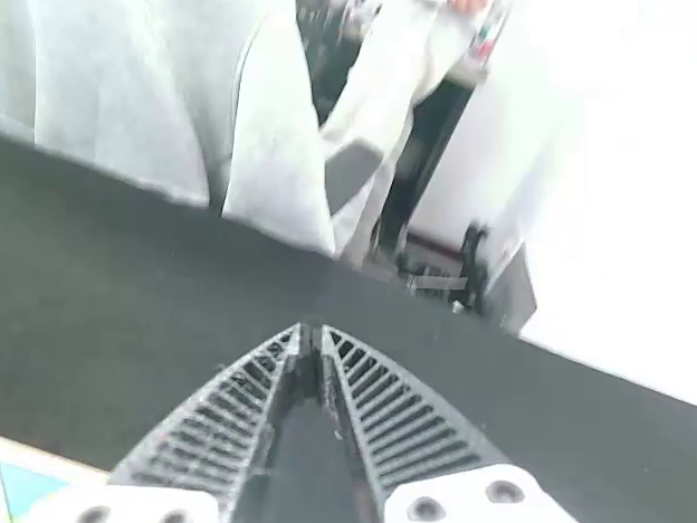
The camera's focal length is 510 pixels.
what is distance between point 582,259 and point 13,53
Measure in mm.
925 millimeters
what depth is point 80,428 at
Measure in mm.
318 millimeters
Say the depth of point 200,265. Measure in mm.
456 millimeters
How far away from the viewer does point 149,135 sit, in mm?
530 millimeters
